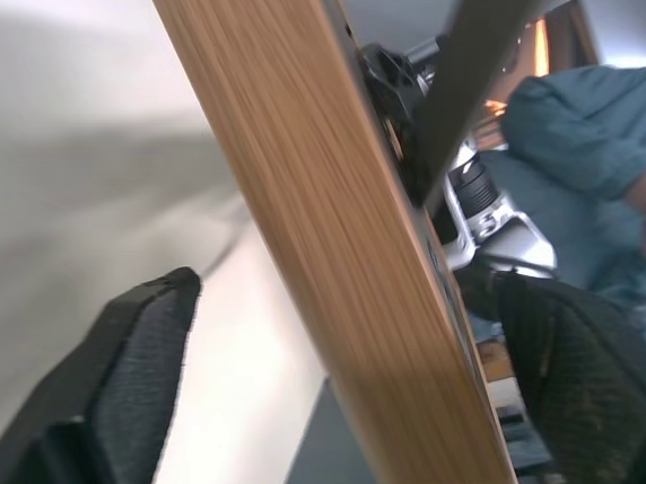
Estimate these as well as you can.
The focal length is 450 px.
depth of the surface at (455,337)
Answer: Close to 83 mm.
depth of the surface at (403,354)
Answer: Close to 83 mm.
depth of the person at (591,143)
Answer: Close to 880 mm.
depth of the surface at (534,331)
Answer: Close to 83 mm.
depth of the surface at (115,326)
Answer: Close to 70 mm.
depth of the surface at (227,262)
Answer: Close to 343 mm.
